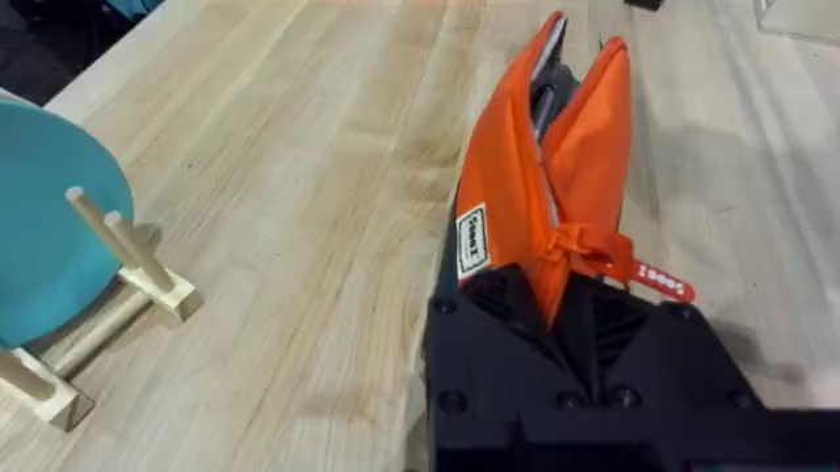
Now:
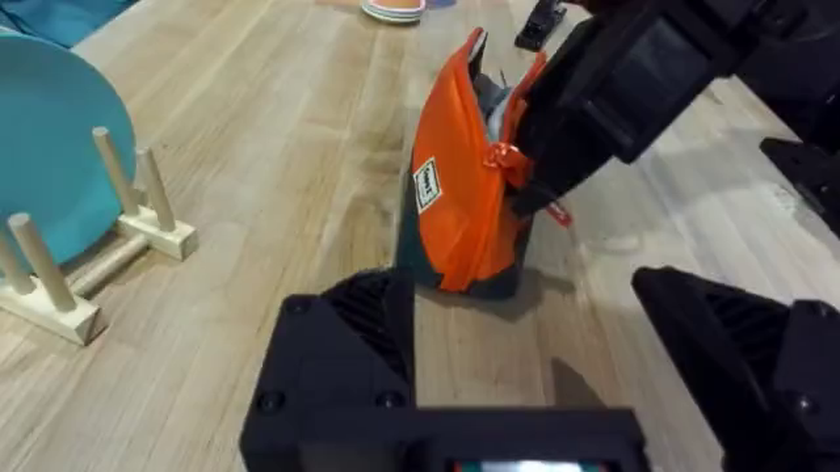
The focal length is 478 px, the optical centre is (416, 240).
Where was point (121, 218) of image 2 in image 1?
[121, 271]
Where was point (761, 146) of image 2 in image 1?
out of view
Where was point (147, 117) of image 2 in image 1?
[178, 127]
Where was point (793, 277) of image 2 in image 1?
out of view
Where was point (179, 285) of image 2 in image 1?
[175, 354]
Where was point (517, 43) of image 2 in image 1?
[627, 1]
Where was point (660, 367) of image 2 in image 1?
out of view
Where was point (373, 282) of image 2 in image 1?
on the gripper
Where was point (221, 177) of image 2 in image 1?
[242, 207]
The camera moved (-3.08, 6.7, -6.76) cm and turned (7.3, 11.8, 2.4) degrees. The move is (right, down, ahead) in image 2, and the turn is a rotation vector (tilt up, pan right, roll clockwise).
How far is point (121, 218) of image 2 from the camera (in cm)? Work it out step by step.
Same point in image 1: (121, 271)
Lens distortion: small
Without the rotation = (121, 271) rotated by (-7.3, -11.8, -2.4) degrees = (-42, 361)
Disparity in x = -42 - 121 = -163 px
Pixels from centre = -42 - 416 = -458 px
Depth = (focal length * move right - pixels from centre * move ahead) / disparity = (478 * (-3.08) - (-458) * (-6.76)) / (-163) = (-1472.24 - 3096.08) / (-163) = -4568.32 / (-163) = 28.0 cm
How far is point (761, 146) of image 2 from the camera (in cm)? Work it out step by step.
Same point in image 1: out of view, so can't triangulate
Depth by eye ~ 51.1 cm
